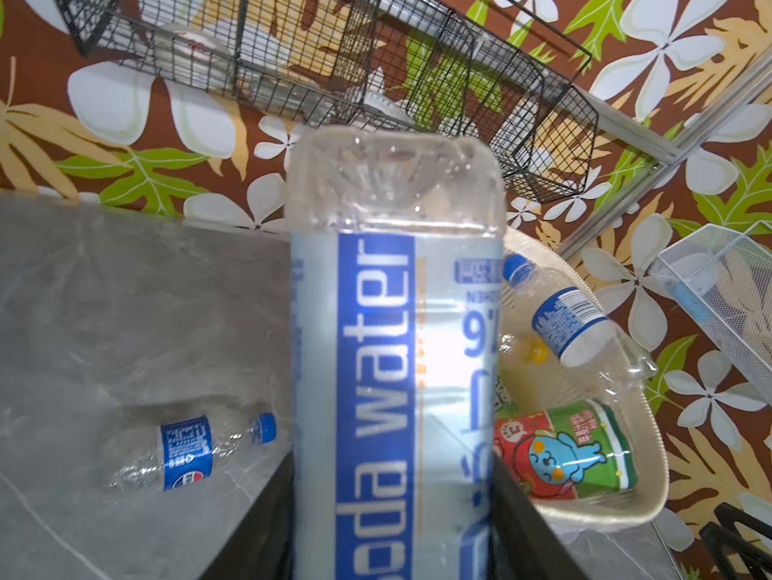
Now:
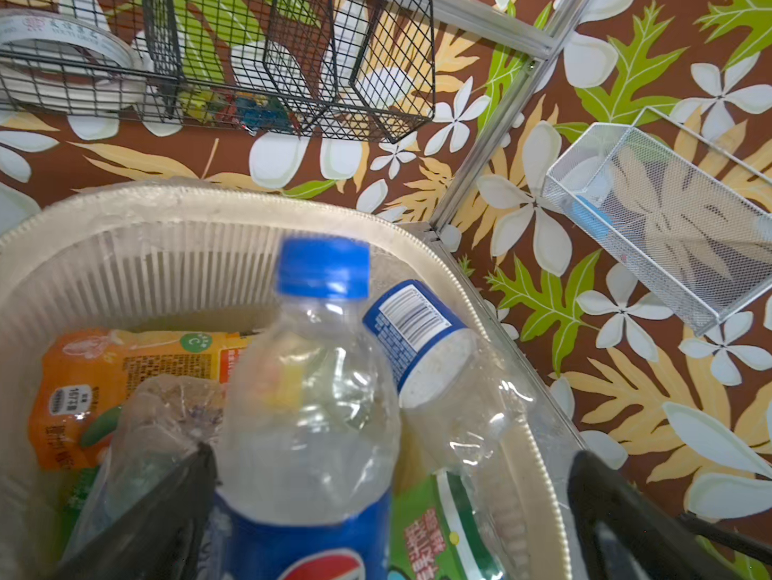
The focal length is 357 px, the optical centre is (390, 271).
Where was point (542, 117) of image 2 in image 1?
[657, 210]
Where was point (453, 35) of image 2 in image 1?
[595, 133]
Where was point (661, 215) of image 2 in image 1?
[762, 316]
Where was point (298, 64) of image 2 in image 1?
[477, 134]
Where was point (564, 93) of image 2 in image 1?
[682, 194]
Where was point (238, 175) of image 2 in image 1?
hidden
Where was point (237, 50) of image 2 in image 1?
[444, 120]
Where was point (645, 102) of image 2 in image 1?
[760, 217]
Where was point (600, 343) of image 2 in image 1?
[682, 422]
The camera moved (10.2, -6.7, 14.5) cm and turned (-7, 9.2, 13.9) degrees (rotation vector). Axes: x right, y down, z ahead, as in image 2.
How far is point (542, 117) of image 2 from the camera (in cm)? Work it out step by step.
Match in image 1: (657, 210)
Lens distortion: small, but non-square pixels can throw off triangulation
Depth by eye ≈ 65.4 cm
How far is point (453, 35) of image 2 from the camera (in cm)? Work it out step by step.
Match in image 1: (595, 133)
Lens distortion: small, but non-square pixels can throw off triangulation
Depth by eye ≈ 51.9 cm
